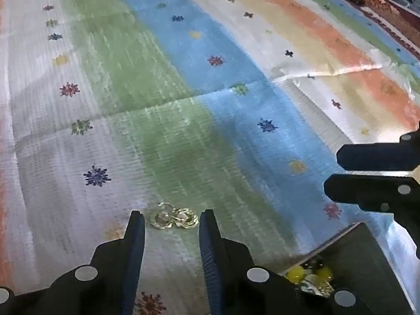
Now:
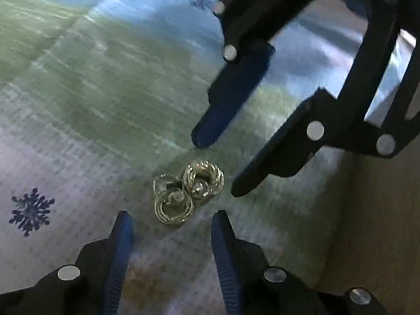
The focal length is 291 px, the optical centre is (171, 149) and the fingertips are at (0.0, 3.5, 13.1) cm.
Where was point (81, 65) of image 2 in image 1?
[169, 126]
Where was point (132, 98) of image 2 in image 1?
[181, 159]
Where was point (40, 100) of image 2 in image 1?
[137, 131]
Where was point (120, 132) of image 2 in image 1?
[164, 172]
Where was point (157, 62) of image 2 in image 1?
[209, 148]
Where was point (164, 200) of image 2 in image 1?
[158, 213]
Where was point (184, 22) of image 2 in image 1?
[244, 132]
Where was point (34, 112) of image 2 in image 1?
[129, 135]
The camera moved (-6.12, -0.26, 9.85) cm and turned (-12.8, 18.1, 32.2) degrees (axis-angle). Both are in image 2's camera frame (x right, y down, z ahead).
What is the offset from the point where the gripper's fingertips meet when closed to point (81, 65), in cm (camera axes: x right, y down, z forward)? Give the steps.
Same point in image 1: (169, 126)
Lens distortion: too large to triangulate
Depth by eye: about 16.6 cm
Right of the camera: about -5.5 cm
Down from the camera: about -5.2 cm
From the fingertips = (right, down, depth) - fingertips = (-5.5, -5.2, 16.6) - (0.0, 3.5, 13.1) = (-5.5, -8.7, 3.5) cm
Between the fingers? no
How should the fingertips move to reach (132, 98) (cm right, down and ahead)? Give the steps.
Same point in image 1: (181, 159)
Lens distortion: small
With the camera's turn undone = (181, 159) rotated by (12.8, -18.1, -32.2) degrees = (76, 115)
Disparity in x = 76 - 132 = -56 px
Pixels from centre = 76 - 171 = -95 px
Depth = (focal length * move right - pixels from centre * move ahead) / disparity = (291 * (-6.12) - (-95) * 9.85) / (-56) = (-1780.92 - (-935.75)) / (-56) = -845.17 / (-56) = 15.1 cm
Right of the camera = (x - centre x) * depth / focal length = (132 - 171) * 15.1 / 291 = -2.0 cm
Down from the camera = (y - centre y) * depth / focal length = (98 - 149) * 15.1 / 291 = -2.6 cm
From the fingertips = (right, down, depth) - fingertips = (-2.0, -2.6, 15.1) - (0.0, 3.5, 13.1) = (-2.0, -6.1, 2.0) cm
Between the fingers? no
